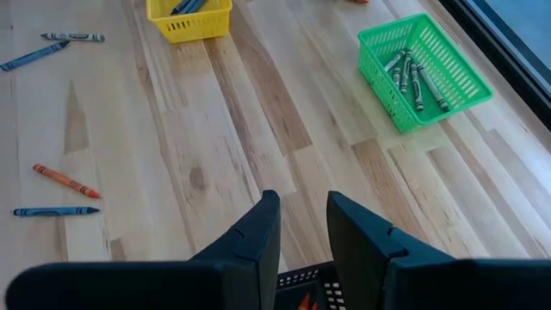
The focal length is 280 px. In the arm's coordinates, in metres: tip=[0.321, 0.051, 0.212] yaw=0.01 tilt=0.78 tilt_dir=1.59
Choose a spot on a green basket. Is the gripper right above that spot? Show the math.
Green basket: pixel (414, 34)
Going straight down, the gripper lands at: (291, 252)
Offset right in the picture: about 0.182 m
Offset up in the picture: about 0.301 m
Picture right, in the arm's axes = (cos(yaw), sin(yaw)) = (cos(0.01), sin(0.01)) = (1.000, 0.010)
Picture up, in the arm's axes = (-sin(yaw), cos(yaw)) = (-0.010, 1.000)
Move = offset right * picture right + offset up * picture up = 0.182 * (1.000, 0.010) + 0.301 * (-0.010, 1.000) = (0.179, 0.303) m
Goal = tip + move = (0.321, 0.051) + (0.179, 0.303) = (0.500, 0.354) m
Length of the move = sqrt(0.179^2 + 0.303^2) = 0.352 m
Lined up (within 0.02 m)? 0.352 >= 0.02, so no
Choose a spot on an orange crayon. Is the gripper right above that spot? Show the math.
Orange crayon: pixel (39, 168)
Going straight down, the gripper lands at: (291, 252)
Offset right in the picture: about -0.305 m
Offset up in the picture: about 0.092 m
Picture right, in the arm's axes = (cos(yaw), sin(yaw)) = (cos(0.01), sin(0.01)) = (1.000, 0.010)
Picture up, in the arm's axes = (-sin(yaw), cos(yaw)) = (-0.010, 1.000)
Move = offset right * picture right + offset up * picture up = -0.305 * (1.000, 0.010) + 0.092 * (-0.010, 1.000) = (-0.306, 0.089) m
Goal = tip + move = (0.321, 0.051) + (-0.306, 0.089) = (0.015, 0.140) m
Length of the move = sqrt((-0.306)^2 + 0.089^2) = 0.319 m
Lined up (within 0.02 m)? 0.319 >= 0.02, so no
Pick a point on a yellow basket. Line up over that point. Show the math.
Yellow basket: pixel (205, 24)
Going straight down, the gripper lands at: (291, 252)
Offset right in the picture: about -0.121 m
Offset up in the picture: about 0.303 m
Picture right, in the arm's axes = (cos(yaw), sin(yaw)) = (cos(0.01), sin(0.01)) = (1.000, 0.010)
Picture up, in the arm's axes = (-sin(yaw), cos(yaw)) = (-0.010, 1.000)
Move = offset right * picture right + offset up * picture up = -0.121 * (1.000, 0.010) + 0.303 * (-0.010, 1.000) = (-0.124, 0.302) m
Goal = tip + move = (0.321, 0.051) + (-0.124, 0.302) = (0.197, 0.353) m
Length of the move = sqrt((-0.124)^2 + 0.302^2) = 0.326 m
Lined up before the move (within 0.02 m)? 0.326 >= 0.02, so no
